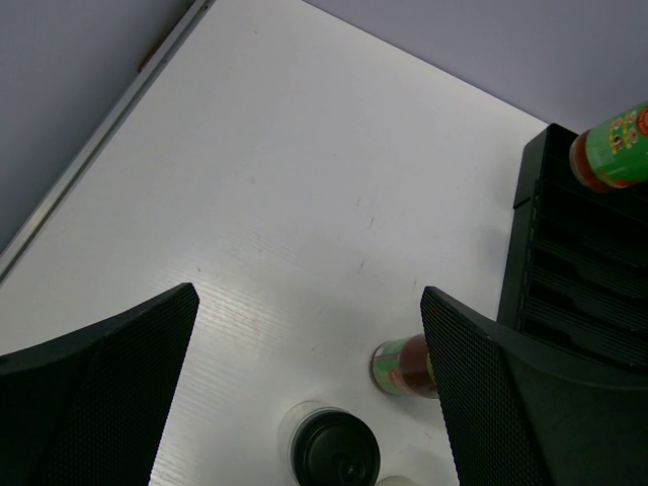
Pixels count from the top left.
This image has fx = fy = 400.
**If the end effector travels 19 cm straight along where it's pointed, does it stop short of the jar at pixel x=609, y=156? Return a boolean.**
false

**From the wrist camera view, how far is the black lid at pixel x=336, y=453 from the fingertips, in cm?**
17.3 cm.

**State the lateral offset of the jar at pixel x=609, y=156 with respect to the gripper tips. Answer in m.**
Roughly 0.210 m to the right for the jar at pixel x=609, y=156.

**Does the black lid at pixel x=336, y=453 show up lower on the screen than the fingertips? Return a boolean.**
True.

